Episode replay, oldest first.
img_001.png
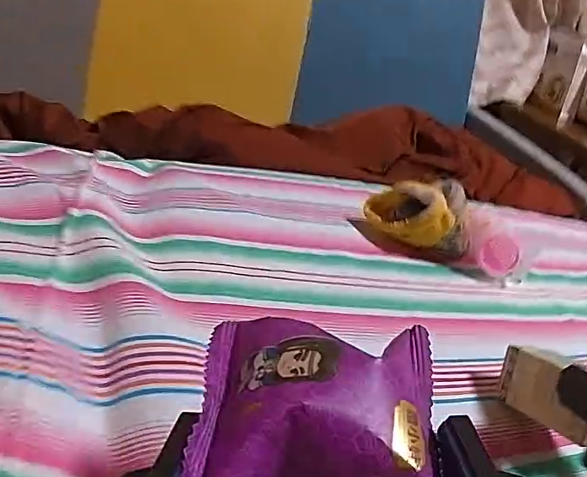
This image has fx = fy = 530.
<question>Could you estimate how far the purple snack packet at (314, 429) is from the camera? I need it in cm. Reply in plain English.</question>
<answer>The purple snack packet at (314, 429) sits 9.2cm from the camera.</answer>
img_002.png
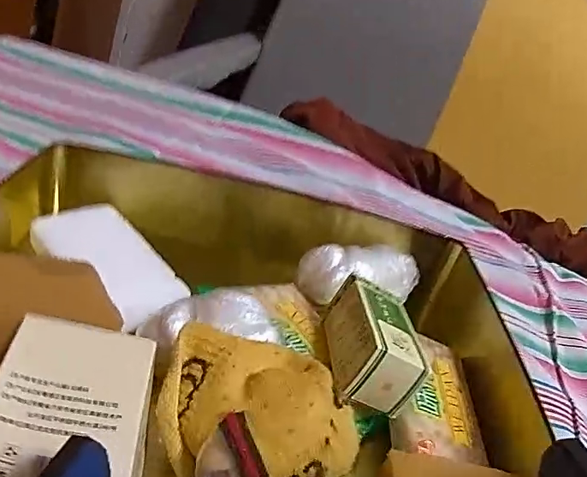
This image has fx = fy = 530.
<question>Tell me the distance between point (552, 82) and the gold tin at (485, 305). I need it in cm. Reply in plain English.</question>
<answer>A string stretched from point (552, 82) to the gold tin at (485, 305) would measure 81.8cm.</answer>
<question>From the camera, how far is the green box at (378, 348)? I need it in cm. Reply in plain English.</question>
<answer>From where the picture was taken, the green box at (378, 348) is about 20.6cm away.</answer>
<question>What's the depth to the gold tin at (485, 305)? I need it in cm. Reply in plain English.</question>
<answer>The depth at the gold tin at (485, 305) is 27.9cm.</answer>
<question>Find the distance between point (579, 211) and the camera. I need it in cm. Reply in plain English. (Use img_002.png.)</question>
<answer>The distance between the camera and point (579, 211) comes out to 95.2cm.</answer>
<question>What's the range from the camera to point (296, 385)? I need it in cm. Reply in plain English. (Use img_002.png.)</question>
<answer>The range from the camera to point (296, 385) is 17.5cm.</answer>
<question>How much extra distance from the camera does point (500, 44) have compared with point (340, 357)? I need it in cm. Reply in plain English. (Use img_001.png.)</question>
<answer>Subtracting the depth of point (340, 357) from that of point (500, 44) gives 109.0cm.</answer>
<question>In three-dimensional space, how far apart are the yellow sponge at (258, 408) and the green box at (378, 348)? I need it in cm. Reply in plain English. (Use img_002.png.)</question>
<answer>The distance from the yellow sponge at (258, 408) to the green box at (378, 348) is 6.2cm.</answer>
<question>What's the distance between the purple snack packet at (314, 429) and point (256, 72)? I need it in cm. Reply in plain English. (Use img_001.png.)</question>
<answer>The distance separating the purple snack packet at (314, 429) and point (256, 72) is roughly 89.2cm.</answer>
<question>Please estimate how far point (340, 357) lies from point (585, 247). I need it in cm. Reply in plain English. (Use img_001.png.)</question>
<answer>The 3D distance between point (340, 357) and point (585, 247) comes to 49.3cm.</answer>
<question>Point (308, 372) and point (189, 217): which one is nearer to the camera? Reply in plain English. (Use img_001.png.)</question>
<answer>Comparing point (308, 372) and point (189, 217), the smaller distance from the camera belongs to point (308, 372).</answer>
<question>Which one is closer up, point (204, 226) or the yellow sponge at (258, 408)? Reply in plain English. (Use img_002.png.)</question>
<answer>Comparing point (204, 226) with the yellow sponge at (258, 408), the nearer to the camera is the yellow sponge at (258, 408).</answer>
